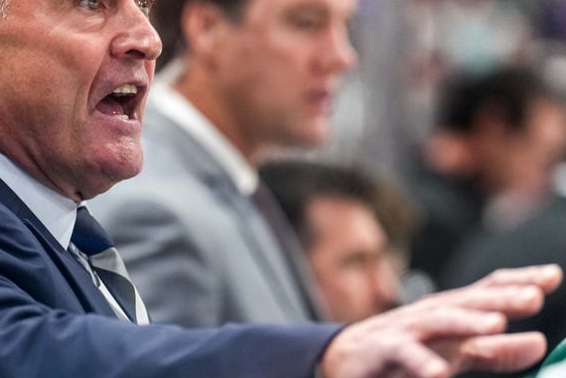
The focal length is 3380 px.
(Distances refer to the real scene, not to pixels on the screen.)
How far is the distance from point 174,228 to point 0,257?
77.1 inches

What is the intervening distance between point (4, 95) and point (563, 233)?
4.78 meters

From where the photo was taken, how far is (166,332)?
253 cm

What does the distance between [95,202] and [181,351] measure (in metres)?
2.38

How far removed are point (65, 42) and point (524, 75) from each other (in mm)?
7733

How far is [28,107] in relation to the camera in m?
3.23

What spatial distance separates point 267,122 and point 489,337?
330 centimetres

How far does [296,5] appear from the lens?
5.78 meters

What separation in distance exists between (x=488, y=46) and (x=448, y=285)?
9.26 m

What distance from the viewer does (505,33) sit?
18.6m

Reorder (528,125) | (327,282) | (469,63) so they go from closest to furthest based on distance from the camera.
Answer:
(327,282) < (528,125) < (469,63)

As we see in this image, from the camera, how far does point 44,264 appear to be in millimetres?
2929

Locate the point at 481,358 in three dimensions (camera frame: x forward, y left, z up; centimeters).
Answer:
(235, -14, -12)

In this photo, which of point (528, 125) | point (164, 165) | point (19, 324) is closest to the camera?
point (19, 324)

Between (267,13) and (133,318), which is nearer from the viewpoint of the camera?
(133,318)

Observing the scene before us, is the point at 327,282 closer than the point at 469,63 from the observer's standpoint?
Yes

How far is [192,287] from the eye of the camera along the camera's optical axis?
15.5ft

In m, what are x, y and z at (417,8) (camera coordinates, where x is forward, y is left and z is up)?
(16.29, -0.65, 0.87)

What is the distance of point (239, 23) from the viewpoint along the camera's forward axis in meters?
5.68

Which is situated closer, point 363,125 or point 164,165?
point 164,165

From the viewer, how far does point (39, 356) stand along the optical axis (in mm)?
2508

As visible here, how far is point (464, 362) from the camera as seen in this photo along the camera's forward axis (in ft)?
7.80

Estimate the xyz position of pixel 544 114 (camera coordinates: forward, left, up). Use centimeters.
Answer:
(1095, -84, 24)
